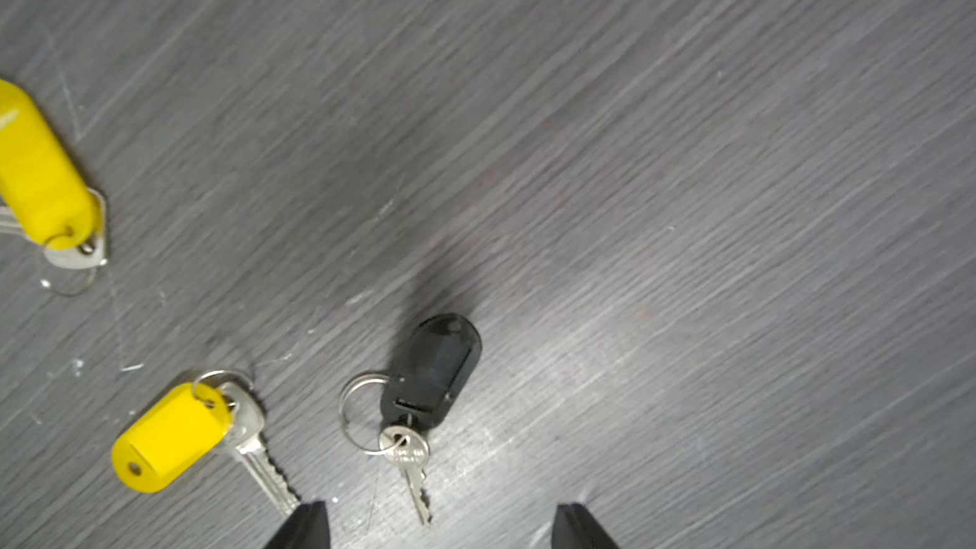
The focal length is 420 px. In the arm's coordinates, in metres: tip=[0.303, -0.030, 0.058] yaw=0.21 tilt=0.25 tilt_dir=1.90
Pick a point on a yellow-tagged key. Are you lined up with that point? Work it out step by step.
Yellow-tagged key: pixel (179, 429)
Where the gripper would land: (460, 405)
Offset right in the picture ≈ -0.095 m
Offset up in the picture ≈ -0.006 m
Picture right, in the arm's axes = (cos(yaw), sin(yaw)) = (cos(0.21), sin(0.21)) = (0.978, 0.208)
Picture up, in the arm's axes = (-sin(yaw), cos(yaw)) = (-0.208, 0.978)
Move = offset right × picture right + offset up × picture up = -0.095 × (0.978, 0.208) + (-0.006) × (-0.208, 0.978) = (-0.092, -0.026) m
Goal = tip + move = (0.303, -0.030) + (-0.092, -0.026) = (0.211, -0.056) m
Length of the move = √((-0.092)² + (-0.026)²) = 0.096 m
Lined up (within 0.02 m)? 0.096 ≥ 0.02, so no
